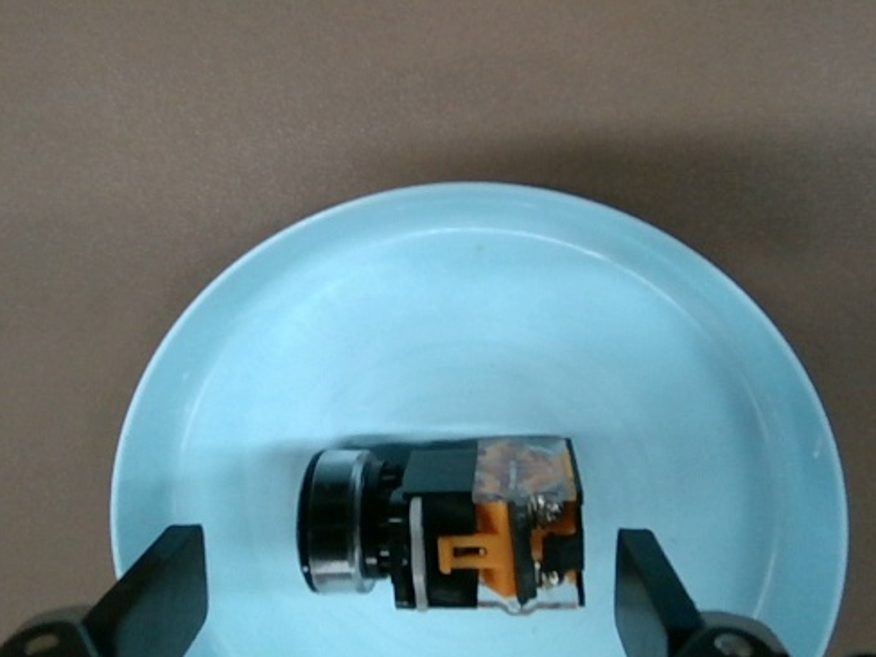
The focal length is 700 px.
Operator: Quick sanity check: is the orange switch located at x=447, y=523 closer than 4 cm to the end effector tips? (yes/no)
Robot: yes
